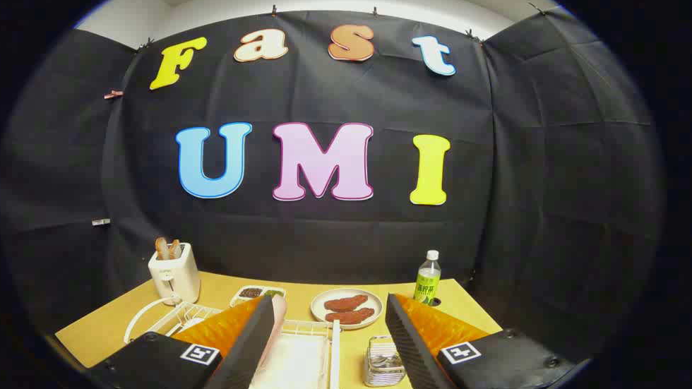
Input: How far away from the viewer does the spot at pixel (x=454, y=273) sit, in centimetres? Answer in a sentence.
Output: Seen from the camera, the spot at pixel (x=454, y=273) lies at a depth of 90.3 centimeters.
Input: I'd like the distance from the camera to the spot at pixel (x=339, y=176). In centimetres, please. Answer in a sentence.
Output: The spot at pixel (x=339, y=176) has a depth from the camera of 79.1 centimeters.
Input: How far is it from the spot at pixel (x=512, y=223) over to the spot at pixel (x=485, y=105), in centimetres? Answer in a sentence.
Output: distance from the spot at pixel (x=512, y=223) to the spot at pixel (x=485, y=105) is roughly 61.8 centimeters
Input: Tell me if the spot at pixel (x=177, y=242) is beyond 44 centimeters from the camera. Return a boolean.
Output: true
